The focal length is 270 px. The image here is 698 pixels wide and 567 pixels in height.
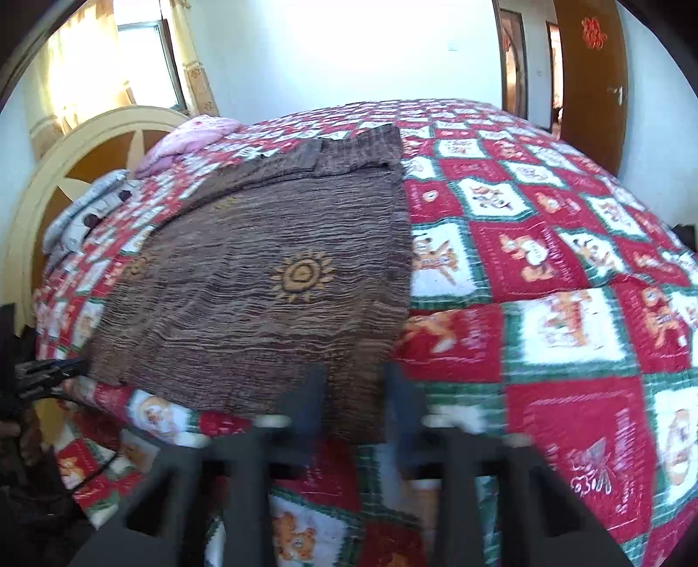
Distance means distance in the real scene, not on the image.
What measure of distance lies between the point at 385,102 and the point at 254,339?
1.33 metres

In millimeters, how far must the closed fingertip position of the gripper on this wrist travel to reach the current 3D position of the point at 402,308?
47

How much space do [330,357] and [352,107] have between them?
1.29m

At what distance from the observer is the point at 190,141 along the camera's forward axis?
98.9 cm

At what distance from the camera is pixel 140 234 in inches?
14.56

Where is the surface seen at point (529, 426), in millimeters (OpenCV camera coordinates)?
(79, 56, 89)

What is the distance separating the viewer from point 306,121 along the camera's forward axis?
0.85 metres

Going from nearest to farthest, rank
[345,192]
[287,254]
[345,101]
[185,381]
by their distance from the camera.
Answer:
1. [185,381]
2. [287,254]
3. [345,192]
4. [345,101]

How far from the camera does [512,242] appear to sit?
0.20m

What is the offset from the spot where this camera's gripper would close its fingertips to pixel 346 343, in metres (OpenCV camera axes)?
(-0.004, -0.014, 0.007)

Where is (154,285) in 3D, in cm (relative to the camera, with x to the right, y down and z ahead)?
(-22.5, -1.5, 24.4)

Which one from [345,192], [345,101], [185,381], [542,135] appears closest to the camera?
[185,381]

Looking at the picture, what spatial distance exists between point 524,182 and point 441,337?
276 millimetres

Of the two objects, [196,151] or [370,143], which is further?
[196,151]

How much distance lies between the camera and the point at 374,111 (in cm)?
77.7

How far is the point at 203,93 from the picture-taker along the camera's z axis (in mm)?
1334

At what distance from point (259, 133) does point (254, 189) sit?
786 mm

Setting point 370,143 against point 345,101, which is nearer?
point 370,143

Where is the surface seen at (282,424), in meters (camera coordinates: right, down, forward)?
(-0.021, 0.038, 0.073)

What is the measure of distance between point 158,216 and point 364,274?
18.60 inches

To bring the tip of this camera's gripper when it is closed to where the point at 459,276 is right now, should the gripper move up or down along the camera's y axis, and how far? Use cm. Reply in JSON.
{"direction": "up", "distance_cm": 5.3}

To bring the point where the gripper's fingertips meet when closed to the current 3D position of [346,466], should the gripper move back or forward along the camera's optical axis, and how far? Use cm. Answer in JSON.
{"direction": "back", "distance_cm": 2.1}

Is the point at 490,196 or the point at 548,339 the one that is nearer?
the point at 548,339

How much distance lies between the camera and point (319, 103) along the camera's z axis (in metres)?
1.83

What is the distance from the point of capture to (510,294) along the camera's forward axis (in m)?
0.17

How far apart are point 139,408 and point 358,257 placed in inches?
8.26

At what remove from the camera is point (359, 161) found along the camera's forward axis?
348 millimetres
